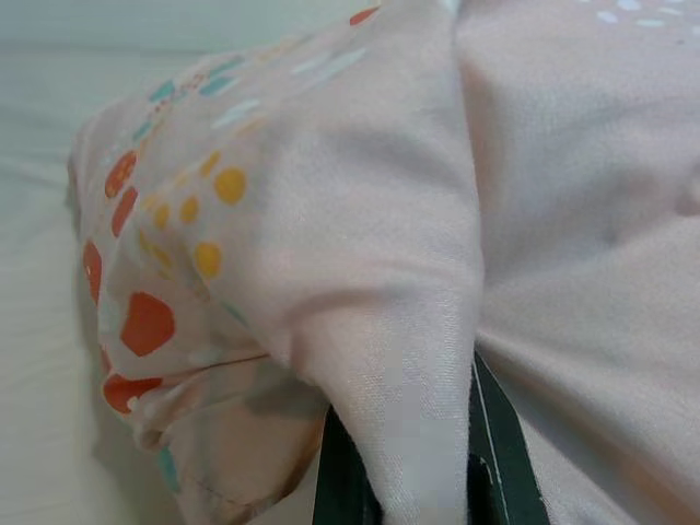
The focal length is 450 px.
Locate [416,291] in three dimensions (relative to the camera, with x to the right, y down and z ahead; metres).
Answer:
(0.009, 0.004, 0.066)

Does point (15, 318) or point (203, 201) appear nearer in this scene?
point (203, 201)

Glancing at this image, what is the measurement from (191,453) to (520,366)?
0.103 m

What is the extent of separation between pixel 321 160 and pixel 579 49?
0.216 ft

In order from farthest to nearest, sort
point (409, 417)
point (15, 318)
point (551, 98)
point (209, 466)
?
point (15, 318) → point (209, 466) → point (551, 98) → point (409, 417)

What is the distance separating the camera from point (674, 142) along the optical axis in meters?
0.098

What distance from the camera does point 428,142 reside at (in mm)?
79

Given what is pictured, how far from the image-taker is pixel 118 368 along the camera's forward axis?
160mm

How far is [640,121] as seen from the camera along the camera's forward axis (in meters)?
0.096

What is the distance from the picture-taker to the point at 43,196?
39.6 cm

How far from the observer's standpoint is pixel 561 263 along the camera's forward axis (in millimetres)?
100

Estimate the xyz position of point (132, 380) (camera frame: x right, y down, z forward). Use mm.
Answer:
(-79, 42, 158)

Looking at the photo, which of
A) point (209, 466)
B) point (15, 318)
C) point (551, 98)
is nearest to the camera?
point (551, 98)

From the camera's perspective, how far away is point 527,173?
93 mm

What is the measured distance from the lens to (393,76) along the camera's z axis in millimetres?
86

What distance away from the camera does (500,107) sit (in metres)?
0.090

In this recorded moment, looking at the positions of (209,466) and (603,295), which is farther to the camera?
(209,466)

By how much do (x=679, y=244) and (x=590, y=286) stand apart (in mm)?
22

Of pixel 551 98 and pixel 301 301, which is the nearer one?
pixel 301 301

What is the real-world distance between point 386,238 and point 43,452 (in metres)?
0.243

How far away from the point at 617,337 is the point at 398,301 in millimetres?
54

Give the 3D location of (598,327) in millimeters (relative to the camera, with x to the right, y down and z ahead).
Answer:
(51, 14, 92)
